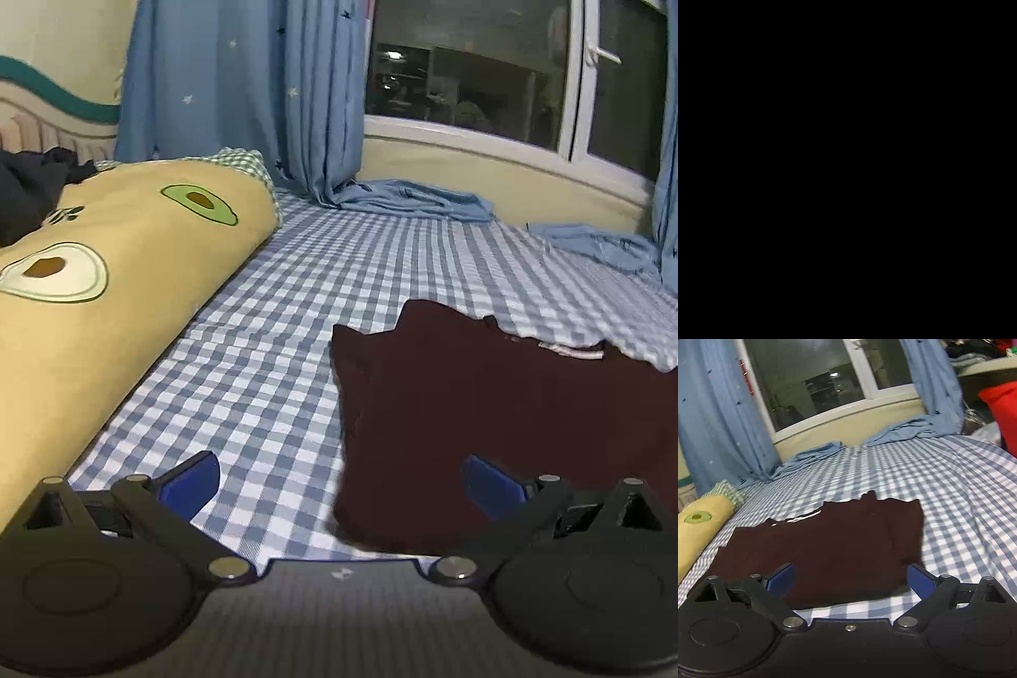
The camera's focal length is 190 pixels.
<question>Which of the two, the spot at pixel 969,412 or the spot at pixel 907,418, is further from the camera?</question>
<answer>the spot at pixel 907,418</answer>
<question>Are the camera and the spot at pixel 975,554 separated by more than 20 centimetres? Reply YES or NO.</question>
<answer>YES</answer>
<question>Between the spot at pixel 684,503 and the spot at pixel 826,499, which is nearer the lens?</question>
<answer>the spot at pixel 826,499</answer>
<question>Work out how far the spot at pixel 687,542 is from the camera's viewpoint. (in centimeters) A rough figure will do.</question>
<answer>58 centimetres</answer>
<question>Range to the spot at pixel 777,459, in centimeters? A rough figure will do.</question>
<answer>133 centimetres</answer>
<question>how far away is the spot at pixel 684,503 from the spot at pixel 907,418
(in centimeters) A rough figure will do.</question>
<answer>188 centimetres</answer>
